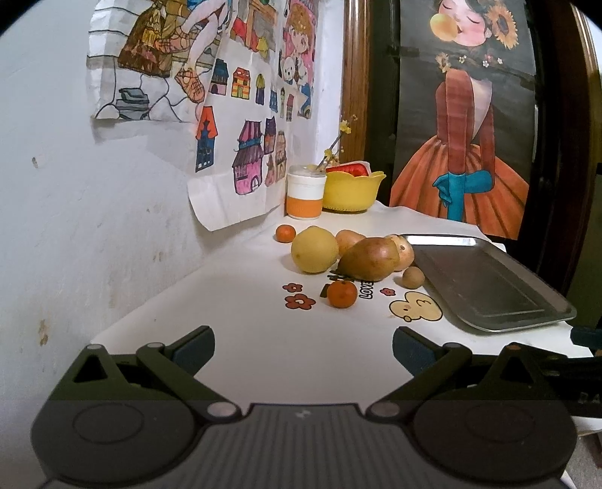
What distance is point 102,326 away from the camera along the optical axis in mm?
194

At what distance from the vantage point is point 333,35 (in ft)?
2.104

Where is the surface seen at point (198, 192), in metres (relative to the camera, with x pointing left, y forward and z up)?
(0.122, 0.302, 0.080)

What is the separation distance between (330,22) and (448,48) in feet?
1.568

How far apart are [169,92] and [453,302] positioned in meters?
0.372

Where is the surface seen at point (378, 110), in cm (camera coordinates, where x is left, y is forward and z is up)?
(-27.2, 88.4, 54.9)

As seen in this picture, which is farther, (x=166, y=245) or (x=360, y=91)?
(x=360, y=91)

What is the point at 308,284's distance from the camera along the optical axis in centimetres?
31.6

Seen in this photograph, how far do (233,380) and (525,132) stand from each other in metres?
1.242

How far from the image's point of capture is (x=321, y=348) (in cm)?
21.5

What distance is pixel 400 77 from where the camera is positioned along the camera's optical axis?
814 mm

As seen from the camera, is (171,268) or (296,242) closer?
(171,268)

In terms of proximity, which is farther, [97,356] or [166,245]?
[166,245]

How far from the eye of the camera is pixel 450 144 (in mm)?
864

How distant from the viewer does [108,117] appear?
0.159 metres

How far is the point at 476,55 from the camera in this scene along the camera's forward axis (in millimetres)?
693

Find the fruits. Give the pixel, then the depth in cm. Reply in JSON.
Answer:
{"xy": [367, 259], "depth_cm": 31.1}

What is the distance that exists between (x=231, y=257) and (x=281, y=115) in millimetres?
304
